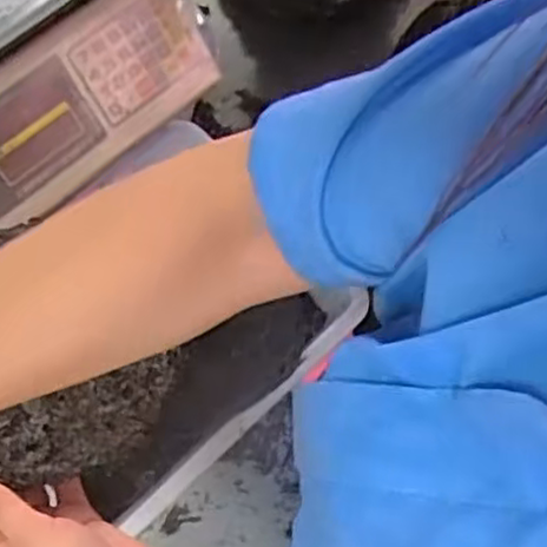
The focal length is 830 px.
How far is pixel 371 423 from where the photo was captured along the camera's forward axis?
0.309m

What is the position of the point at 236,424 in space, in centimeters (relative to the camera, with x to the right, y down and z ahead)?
(-3.5, 14.0, 75.5)

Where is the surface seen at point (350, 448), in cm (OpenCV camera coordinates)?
(2.8, 6.5, 31.0)

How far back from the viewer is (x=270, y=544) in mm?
831

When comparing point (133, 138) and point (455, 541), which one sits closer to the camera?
point (455, 541)

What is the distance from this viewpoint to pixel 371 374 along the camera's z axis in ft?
1.074

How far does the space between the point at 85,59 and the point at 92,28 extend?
2.6 centimetres

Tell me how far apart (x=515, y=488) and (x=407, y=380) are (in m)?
0.062

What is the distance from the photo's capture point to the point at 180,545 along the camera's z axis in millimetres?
815

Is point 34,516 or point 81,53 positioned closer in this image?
point 34,516

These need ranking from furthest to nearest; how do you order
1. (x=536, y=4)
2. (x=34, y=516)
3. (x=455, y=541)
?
1. (x=34, y=516)
2. (x=536, y=4)
3. (x=455, y=541)

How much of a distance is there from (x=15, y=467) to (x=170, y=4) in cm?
46.3

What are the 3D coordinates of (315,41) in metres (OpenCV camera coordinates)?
(0.048, -0.282, 1.056)

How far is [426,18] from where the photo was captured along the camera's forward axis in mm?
1112

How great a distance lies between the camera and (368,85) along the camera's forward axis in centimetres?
33.8

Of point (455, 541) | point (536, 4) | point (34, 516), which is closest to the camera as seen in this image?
point (455, 541)

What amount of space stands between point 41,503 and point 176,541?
0.372m

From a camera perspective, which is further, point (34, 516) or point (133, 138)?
point (133, 138)

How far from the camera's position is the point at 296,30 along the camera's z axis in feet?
3.429

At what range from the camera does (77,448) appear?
0.472m

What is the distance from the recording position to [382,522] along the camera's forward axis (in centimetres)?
28.8

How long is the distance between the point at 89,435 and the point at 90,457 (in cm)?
1.3

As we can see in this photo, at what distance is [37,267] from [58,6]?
1.341ft
